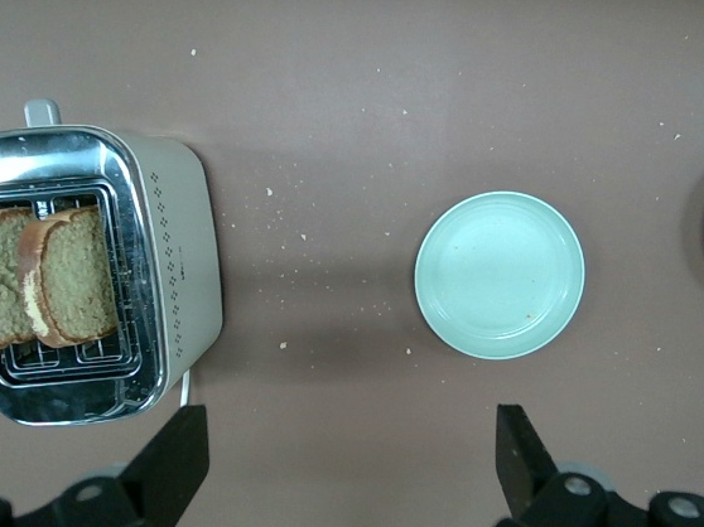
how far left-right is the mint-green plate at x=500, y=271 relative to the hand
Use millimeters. Best guess: 146 mm to the right.
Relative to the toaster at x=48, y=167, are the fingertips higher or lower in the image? In the image, the fingertips appear lower than the toaster at x=48, y=167.
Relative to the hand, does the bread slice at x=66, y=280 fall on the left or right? Left.
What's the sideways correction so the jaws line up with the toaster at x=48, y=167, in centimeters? I'd say 25.4 cm to the left.
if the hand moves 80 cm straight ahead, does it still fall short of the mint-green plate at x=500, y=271 no
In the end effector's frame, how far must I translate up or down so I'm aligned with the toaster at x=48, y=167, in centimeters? Shift 9.2 cm up.
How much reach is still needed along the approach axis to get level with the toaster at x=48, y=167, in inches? Roughly 8.8 in.
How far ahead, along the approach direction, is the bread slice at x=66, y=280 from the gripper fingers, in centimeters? Roughly 20.3 cm.
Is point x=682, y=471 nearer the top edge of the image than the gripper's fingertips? No.
